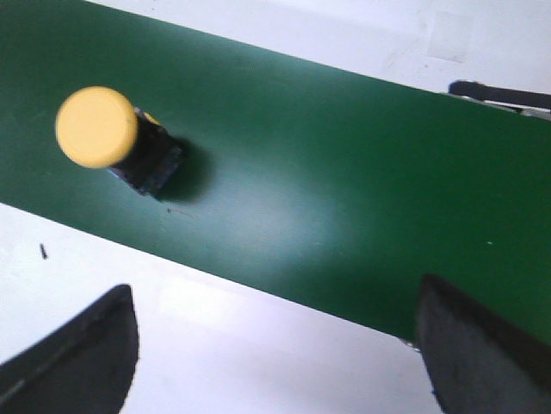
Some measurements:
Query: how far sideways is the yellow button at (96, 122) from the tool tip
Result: Approximately 0.083 m left.
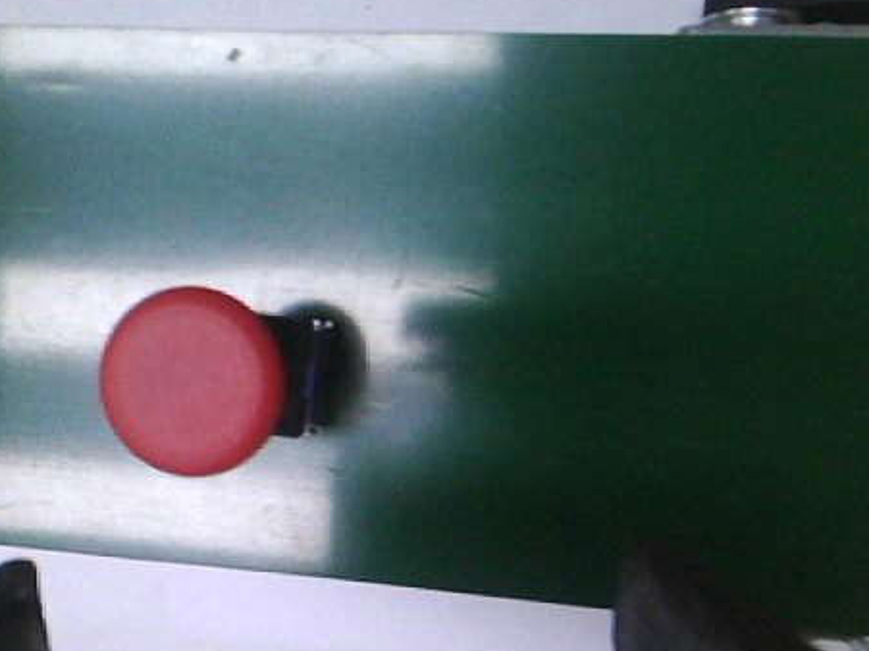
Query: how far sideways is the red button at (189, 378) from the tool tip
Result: Approximately 0.027 m left.
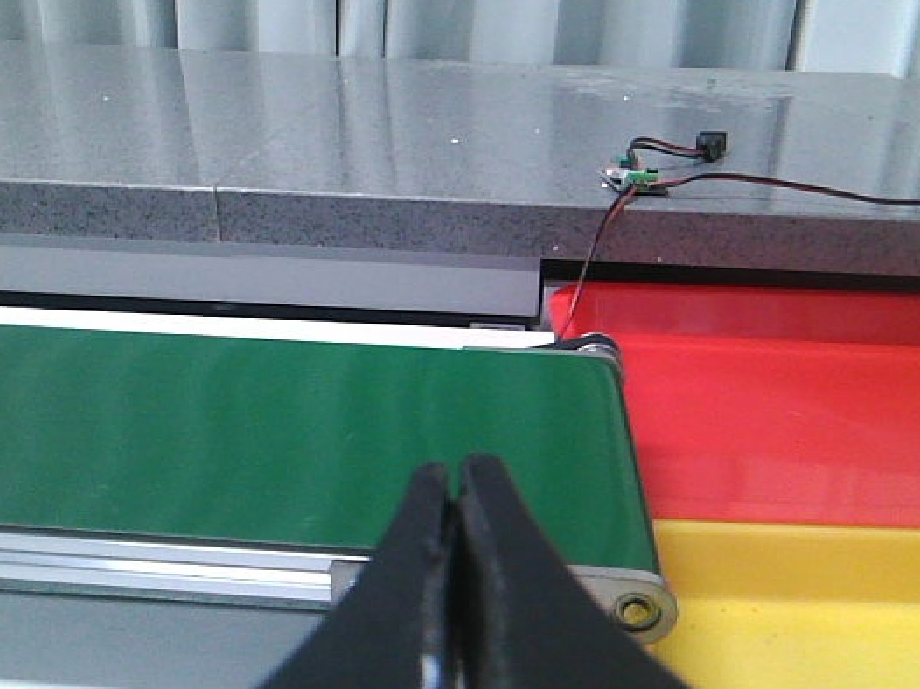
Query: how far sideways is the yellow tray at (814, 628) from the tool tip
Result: Approximately 0.144 m right.
